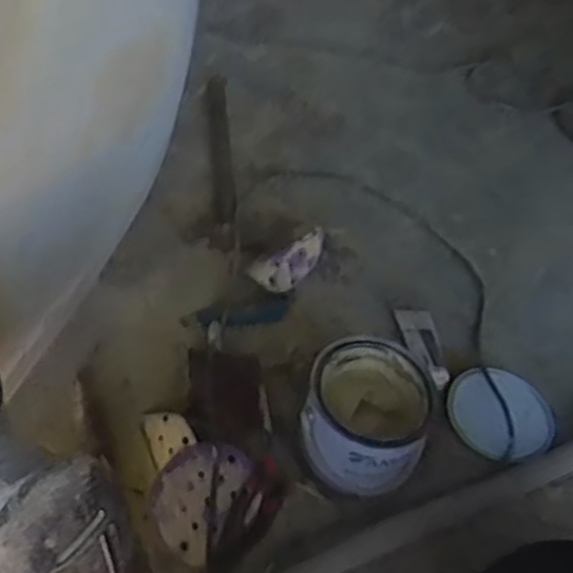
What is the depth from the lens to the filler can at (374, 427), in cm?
94.8
